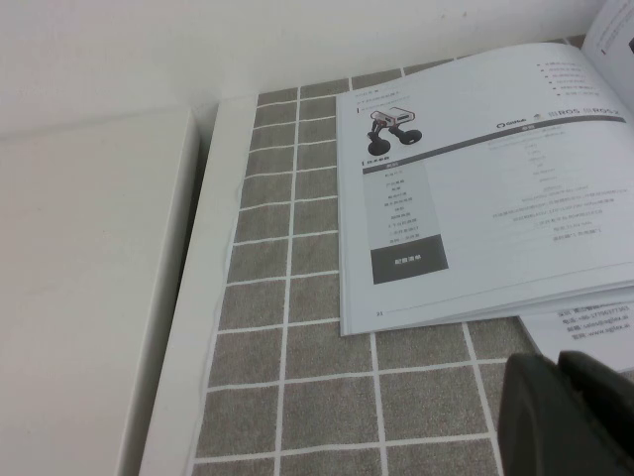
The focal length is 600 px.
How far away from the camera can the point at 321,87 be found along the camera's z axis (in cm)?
56.8

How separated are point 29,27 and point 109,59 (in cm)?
6.9

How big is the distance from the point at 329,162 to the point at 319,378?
0.693 feet

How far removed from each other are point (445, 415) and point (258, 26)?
38.0 centimetres

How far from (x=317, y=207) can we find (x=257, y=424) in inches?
7.05

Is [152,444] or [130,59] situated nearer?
[152,444]

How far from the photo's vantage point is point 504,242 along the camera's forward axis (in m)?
0.358

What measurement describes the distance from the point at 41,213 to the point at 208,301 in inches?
8.40

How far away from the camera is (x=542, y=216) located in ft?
1.196

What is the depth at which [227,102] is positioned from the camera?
1.903 feet

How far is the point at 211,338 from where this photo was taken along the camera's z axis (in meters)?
0.359

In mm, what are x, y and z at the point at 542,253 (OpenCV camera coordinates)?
(131, 4, 343)

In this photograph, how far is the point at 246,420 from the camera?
30.8cm

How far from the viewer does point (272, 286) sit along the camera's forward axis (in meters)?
0.381

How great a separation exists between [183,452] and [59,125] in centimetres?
40.7

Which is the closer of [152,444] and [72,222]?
[152,444]

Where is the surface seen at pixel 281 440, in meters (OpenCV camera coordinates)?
(-0.015, 0.096, 0.295)

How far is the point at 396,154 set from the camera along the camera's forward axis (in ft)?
1.509

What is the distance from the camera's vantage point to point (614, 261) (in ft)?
1.072

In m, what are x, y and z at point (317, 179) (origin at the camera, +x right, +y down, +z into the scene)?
(0.003, -0.051, 0.463)

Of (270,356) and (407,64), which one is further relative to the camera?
(407,64)
